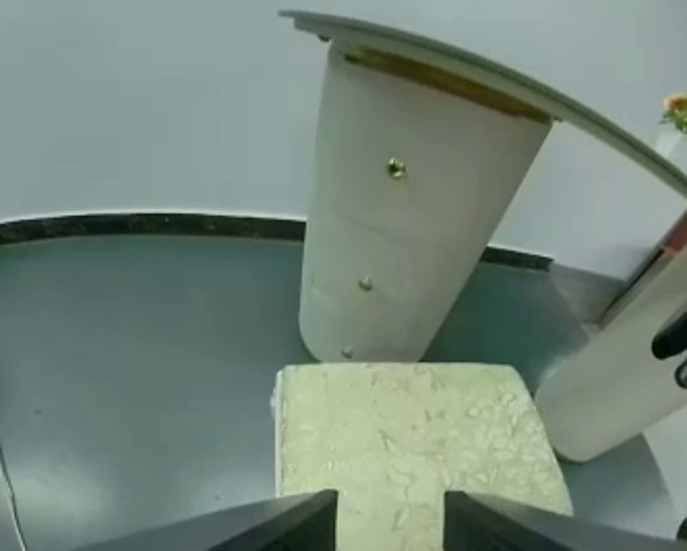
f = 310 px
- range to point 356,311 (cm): 64
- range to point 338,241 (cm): 56
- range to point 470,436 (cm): 30
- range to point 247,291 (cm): 101
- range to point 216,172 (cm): 103
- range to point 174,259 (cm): 106
